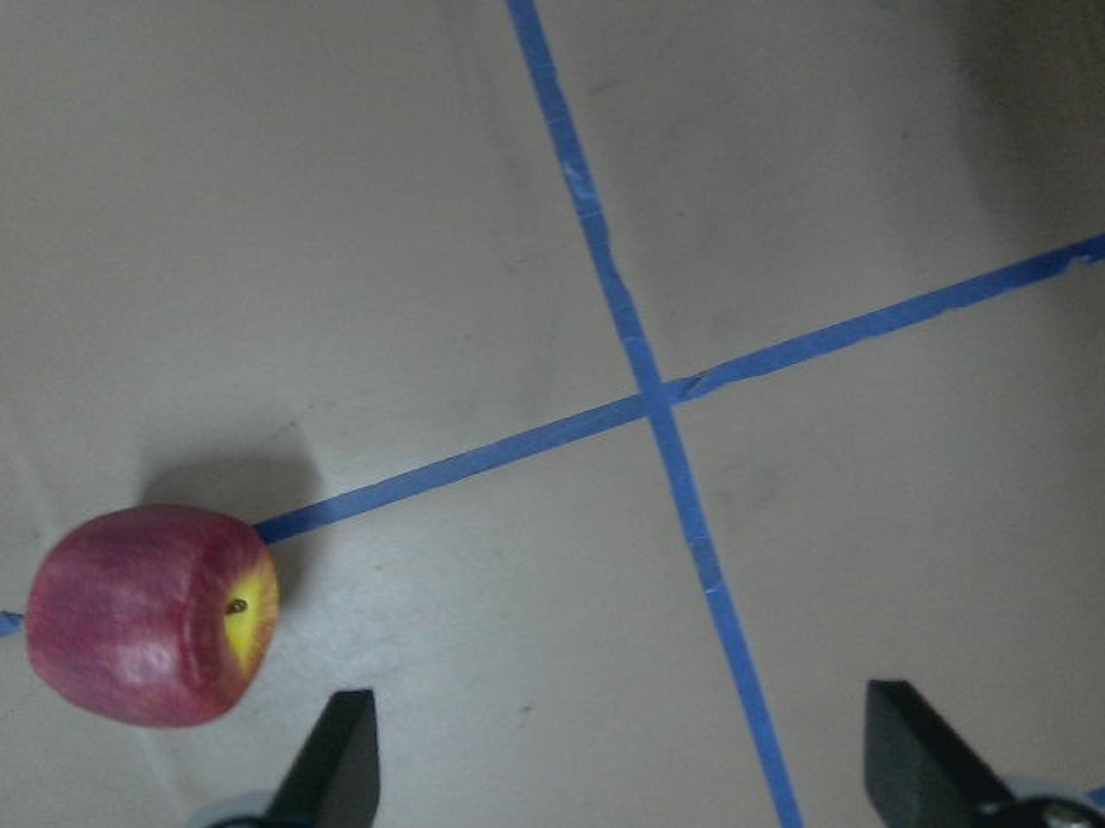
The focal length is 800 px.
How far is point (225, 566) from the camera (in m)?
0.276
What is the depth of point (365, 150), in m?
0.300
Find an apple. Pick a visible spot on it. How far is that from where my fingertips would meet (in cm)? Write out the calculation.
Where the fingertips would meet: pixel (615, 702), depth ≈ 16.0 cm
Apple: pixel (156, 602), depth ≈ 26.1 cm
Forward = object depth - fingertip depth = 26.1 - 16.0 = 10.1 cm
Right of the fingertips ≈ -14.2 cm
Down from the fingertips ≈ 0.4 cm
Total distance = √(forward² + right² + down²) = √(10.1² + (-14.2)² + 0.4²) = 17.4 cm
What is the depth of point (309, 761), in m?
0.120
